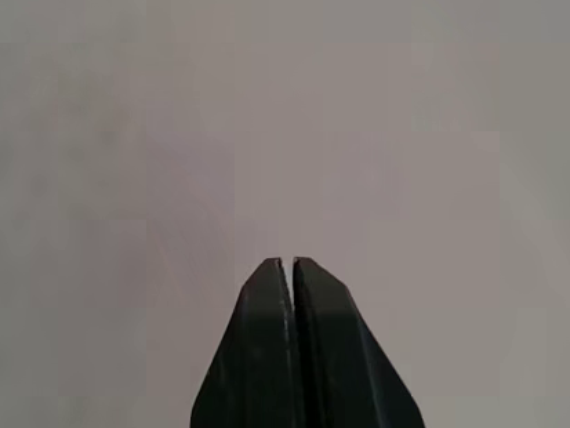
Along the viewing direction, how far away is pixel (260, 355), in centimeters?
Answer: 7.2
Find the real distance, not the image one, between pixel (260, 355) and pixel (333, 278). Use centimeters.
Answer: 2.4
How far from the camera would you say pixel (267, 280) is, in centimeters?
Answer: 8.8
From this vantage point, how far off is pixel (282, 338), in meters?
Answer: 0.074
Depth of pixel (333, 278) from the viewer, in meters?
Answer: 0.092
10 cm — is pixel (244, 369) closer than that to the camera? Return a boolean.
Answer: True
